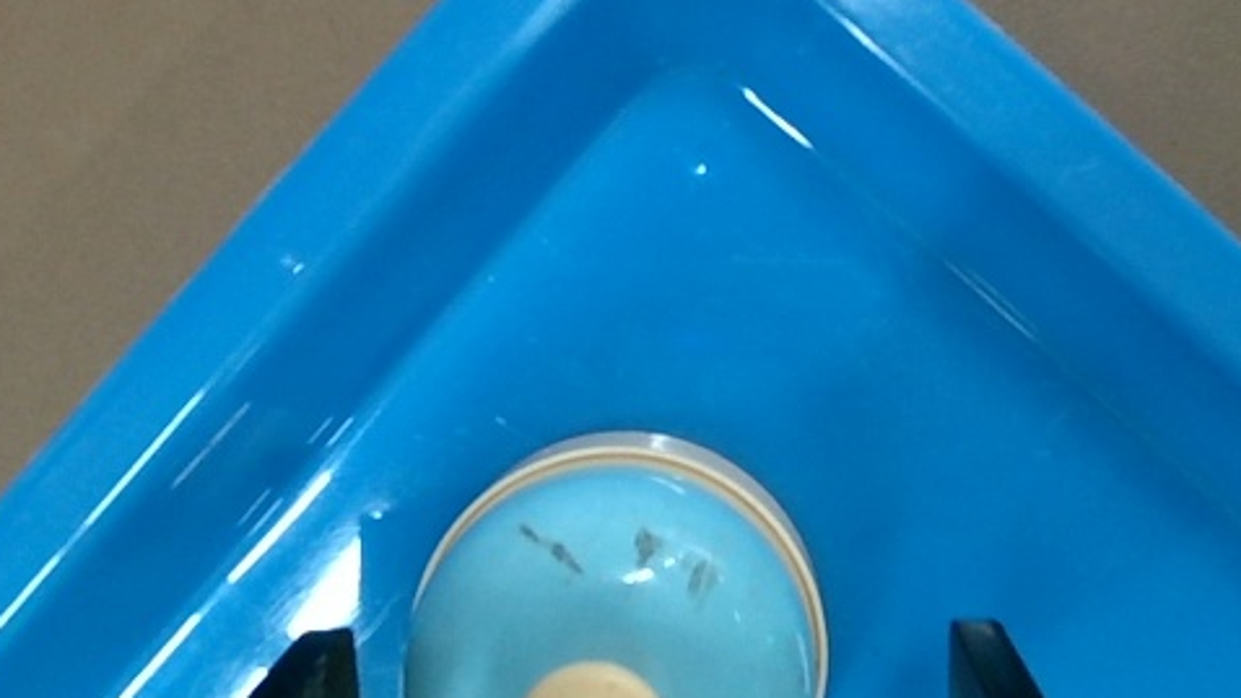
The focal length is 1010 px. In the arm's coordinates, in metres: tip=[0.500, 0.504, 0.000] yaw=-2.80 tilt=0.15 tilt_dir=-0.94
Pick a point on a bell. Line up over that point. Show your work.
Bell: pixel (616, 688)
Going straight down, the gripper lands at: (653, 642)
Gap right in the image ≈ -0.001 m
Gap up in the image ≈ 0.007 m (measured in the arm's xy plane; from this camera angle, the point appears below the landing spot)
Image right, in the arm's axes = (cos(yaw), sin(yaw)) = (cos(-2.80), sin(-2.80)) = (-0.942, -0.335)
Image up, in the arm's axes = (-sin(yaw), cos(yaw)) = (0.335, -0.942)
Move = gap right × image right + gap up × image up = -0.001 × (-0.942, -0.335) + 0.007 × (0.335, -0.942) = (0.003, -0.006) m
Goal = tip + move = (0.500, 0.504) + (0.003, -0.006) = (0.503, 0.498) m
Distance to move = √(0.003² + (-0.006)²) = 0.007 m
Lined up before the move (within 0.02 m)? 0.007 < 0.02, so yes
